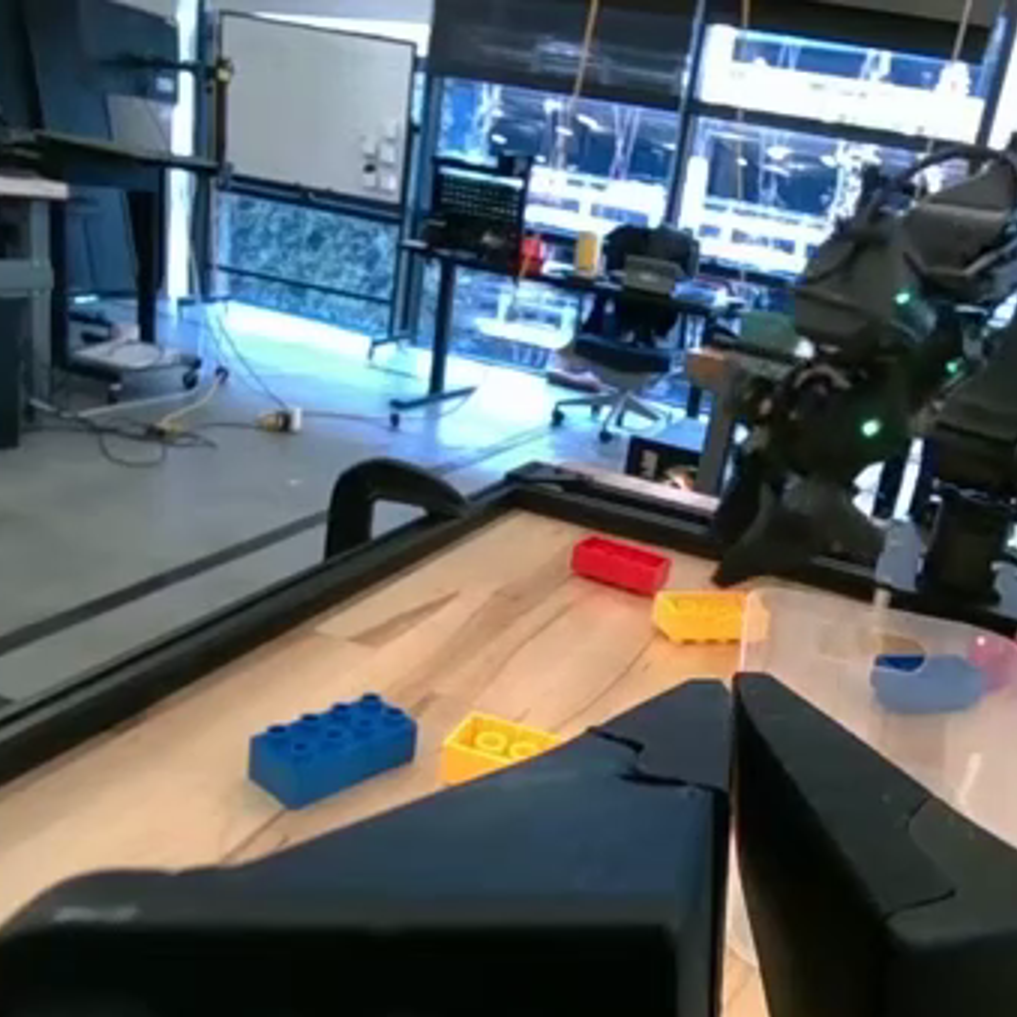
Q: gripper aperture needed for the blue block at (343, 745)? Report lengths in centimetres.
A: 3.5 cm or so.
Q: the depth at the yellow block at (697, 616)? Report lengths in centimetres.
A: About 63.5 cm.
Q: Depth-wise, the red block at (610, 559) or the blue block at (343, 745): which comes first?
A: Looks like the blue block.
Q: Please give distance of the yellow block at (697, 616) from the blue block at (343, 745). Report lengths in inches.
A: That's roughly 11.0 in.
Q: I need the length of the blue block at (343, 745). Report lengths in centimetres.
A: close to 6.8 cm
